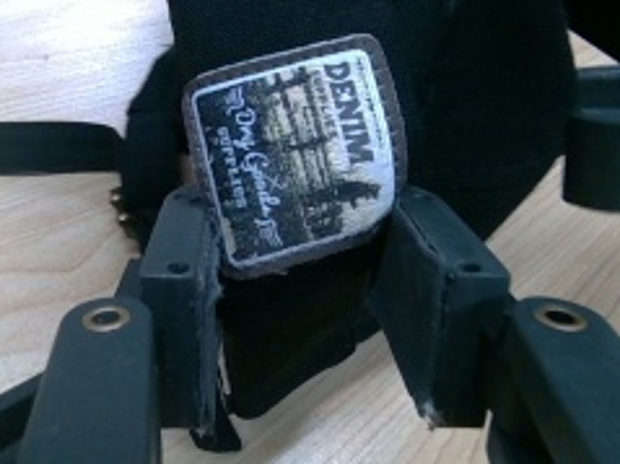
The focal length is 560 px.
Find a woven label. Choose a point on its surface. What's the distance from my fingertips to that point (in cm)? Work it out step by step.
Where the fingertips would meet: pixel (289, 229), depth ≈ 11.2 cm
Woven label: pixel (294, 123), depth ≈ 8.2 cm
Forward = object depth - fingertip depth = 8.2 - 11.2 = -3.0 cm
Right of the fingertips ≈ -0.2 cm
Down from the fingertips ≈ -1.7 cm
Straight-line distance = √(forward² + right² + down²) = √((-3.0)² + (-0.2)² + (-1.7)²) = 3.5 cm
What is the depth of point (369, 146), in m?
0.083
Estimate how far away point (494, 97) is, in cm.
12.9
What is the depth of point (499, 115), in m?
0.129
